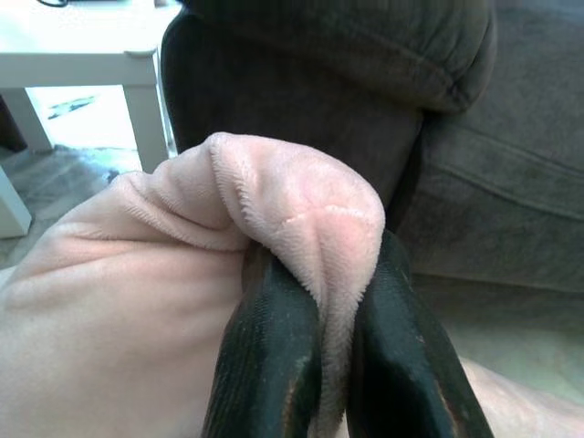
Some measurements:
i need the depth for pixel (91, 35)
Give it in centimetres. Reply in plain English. The camera sees pixel (91, 35) at a depth of 52.7 cm.
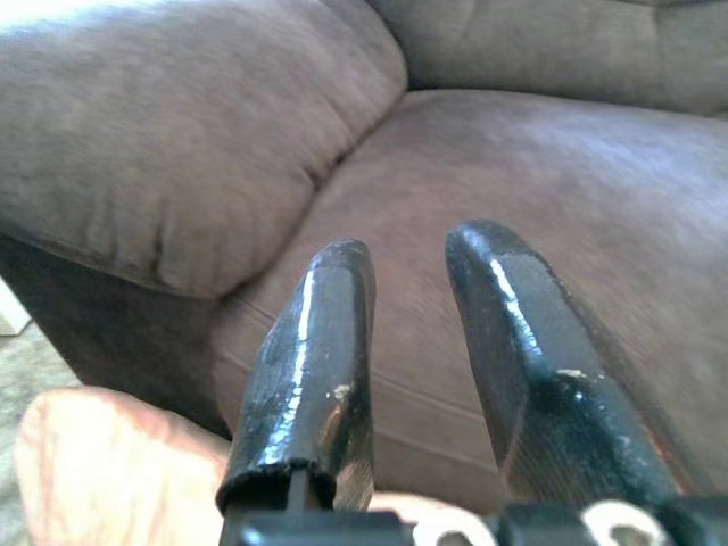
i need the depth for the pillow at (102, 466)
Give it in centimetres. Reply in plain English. The camera sees the pillow at (102, 466) at a depth of 33.2 cm.
